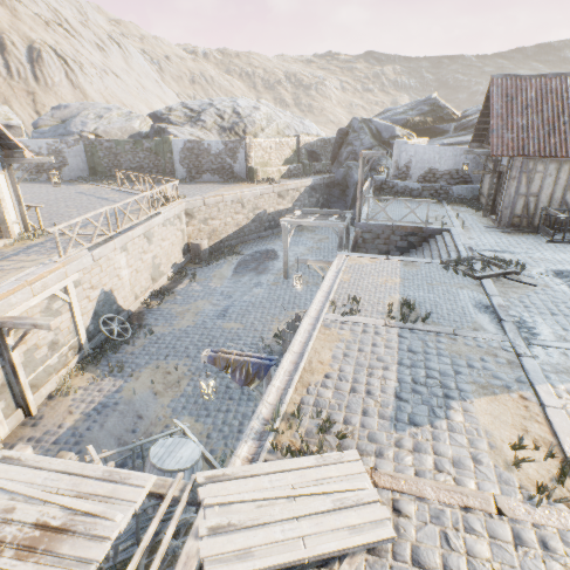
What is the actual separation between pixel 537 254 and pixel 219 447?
11.9 m

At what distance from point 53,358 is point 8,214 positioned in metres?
6.24

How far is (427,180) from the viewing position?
861 inches

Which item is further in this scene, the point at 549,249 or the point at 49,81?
the point at 49,81

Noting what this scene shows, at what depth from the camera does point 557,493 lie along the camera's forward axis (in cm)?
440

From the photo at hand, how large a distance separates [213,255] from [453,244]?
1386cm

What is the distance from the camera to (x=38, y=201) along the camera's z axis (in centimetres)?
2156

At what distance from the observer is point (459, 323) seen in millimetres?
8300

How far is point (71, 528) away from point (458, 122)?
40525mm

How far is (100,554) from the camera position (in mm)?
3622

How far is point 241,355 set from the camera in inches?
301

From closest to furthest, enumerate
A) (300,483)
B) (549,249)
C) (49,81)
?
(300,483) → (549,249) → (49,81)

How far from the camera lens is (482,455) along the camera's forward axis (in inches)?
194

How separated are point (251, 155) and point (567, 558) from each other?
28020mm

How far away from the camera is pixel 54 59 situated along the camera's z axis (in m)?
51.6

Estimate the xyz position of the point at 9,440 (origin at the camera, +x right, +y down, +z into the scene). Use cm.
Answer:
(-693, 394, 963)

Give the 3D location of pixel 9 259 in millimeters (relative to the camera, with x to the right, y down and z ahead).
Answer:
(-8940, -834, 12466)

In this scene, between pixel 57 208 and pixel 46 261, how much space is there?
9.43 metres

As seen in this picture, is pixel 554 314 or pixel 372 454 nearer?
pixel 372 454

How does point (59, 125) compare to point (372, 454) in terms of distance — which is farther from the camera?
point (59, 125)

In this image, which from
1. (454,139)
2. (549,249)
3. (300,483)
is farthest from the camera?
(454,139)

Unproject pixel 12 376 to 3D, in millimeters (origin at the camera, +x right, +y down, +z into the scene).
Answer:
(-7054, 2371, 9894)

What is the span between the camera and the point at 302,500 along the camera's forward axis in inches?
167
